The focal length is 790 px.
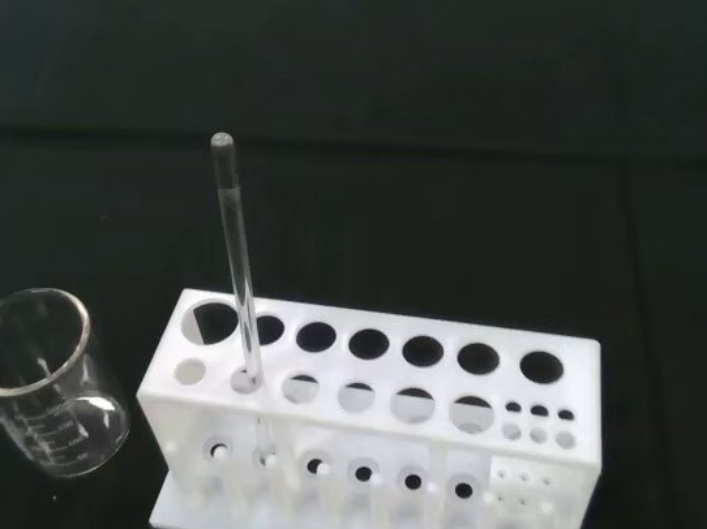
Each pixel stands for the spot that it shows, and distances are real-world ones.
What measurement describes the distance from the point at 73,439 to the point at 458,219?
0.998 ft

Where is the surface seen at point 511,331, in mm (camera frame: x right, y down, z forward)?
(82, 35, 415)

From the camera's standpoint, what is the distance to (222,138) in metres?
0.292

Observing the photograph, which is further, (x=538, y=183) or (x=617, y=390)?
(x=538, y=183)

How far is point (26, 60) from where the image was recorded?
76.0 cm

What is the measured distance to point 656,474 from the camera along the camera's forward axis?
451 mm

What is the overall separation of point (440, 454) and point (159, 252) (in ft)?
0.952

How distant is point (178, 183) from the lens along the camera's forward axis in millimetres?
634

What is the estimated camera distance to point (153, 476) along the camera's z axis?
468mm

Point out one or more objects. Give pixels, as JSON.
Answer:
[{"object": "glass rod", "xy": [234, 271]}, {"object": "test tube rack", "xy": [373, 439]}, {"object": "beaker", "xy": [39, 381]}]

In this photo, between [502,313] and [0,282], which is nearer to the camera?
[502,313]

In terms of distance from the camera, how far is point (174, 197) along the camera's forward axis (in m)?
0.625

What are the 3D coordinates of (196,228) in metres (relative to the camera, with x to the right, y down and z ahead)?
(-0.119, -0.027, 0.601)

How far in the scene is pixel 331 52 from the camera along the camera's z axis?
74.1 centimetres

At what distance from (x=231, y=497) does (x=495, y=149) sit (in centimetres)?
35.2

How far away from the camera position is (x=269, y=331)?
17.64 inches

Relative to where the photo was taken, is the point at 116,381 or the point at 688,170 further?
the point at 688,170

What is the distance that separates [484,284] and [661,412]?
13.8cm
